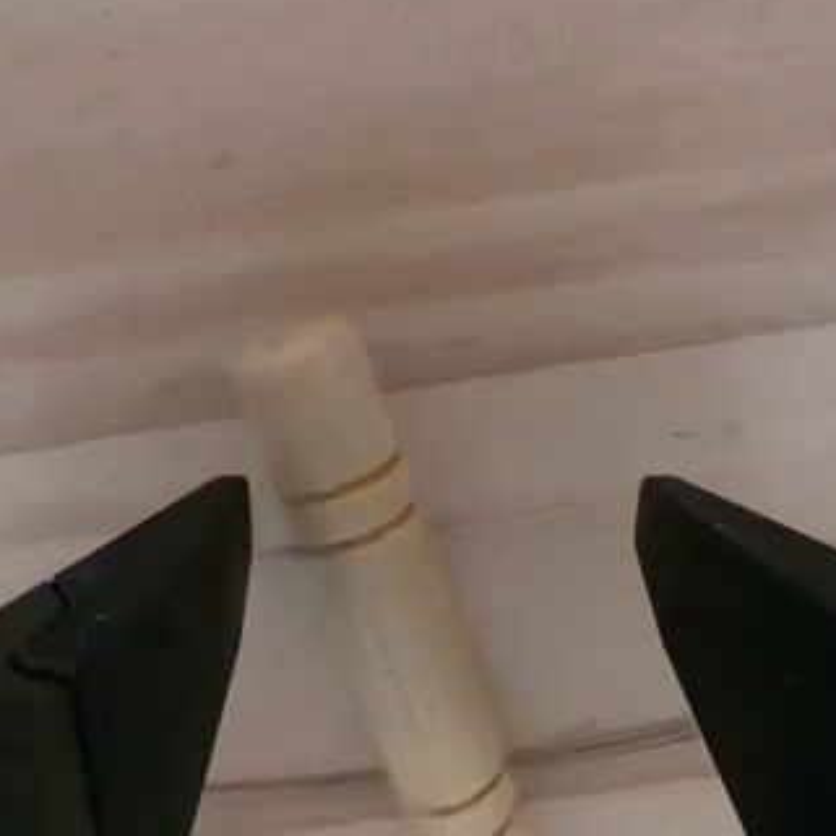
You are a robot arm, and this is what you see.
Prompt: Under 0.45 in from my fingertips to the wooden handle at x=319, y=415?
1) No
2) Yes
Response: 1

